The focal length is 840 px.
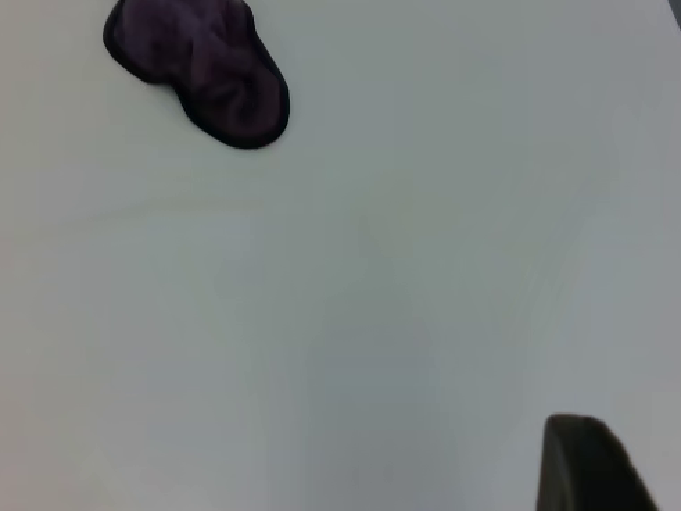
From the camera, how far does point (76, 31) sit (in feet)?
2.073

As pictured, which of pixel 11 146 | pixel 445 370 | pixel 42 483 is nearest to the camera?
pixel 42 483

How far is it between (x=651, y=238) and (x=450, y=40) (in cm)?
21.2

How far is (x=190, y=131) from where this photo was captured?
593mm

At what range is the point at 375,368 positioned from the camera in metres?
0.514

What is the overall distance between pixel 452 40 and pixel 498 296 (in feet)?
0.722

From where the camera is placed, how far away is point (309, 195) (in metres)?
0.573

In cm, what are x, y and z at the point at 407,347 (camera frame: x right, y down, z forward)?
(4.1, 5.7, 52.2)

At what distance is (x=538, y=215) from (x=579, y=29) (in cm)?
18.1

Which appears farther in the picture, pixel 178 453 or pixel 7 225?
pixel 7 225

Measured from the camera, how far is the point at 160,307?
0.524 metres

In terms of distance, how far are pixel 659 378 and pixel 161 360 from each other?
302 mm

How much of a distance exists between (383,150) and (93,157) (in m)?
0.201

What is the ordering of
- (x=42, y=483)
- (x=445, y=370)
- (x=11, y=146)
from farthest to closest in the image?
1. (x=11, y=146)
2. (x=445, y=370)
3. (x=42, y=483)

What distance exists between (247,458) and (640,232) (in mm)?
301

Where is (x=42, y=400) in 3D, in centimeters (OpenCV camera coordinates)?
(-17.3, 8.4, 49.0)

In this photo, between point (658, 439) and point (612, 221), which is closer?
point (658, 439)

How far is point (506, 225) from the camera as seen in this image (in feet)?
1.875

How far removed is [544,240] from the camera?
0.567 meters

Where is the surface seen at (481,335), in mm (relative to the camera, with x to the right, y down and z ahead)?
(88, 50, 530)

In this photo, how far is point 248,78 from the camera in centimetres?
58.5

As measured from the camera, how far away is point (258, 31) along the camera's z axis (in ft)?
2.114

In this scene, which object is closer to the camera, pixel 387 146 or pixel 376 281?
pixel 376 281
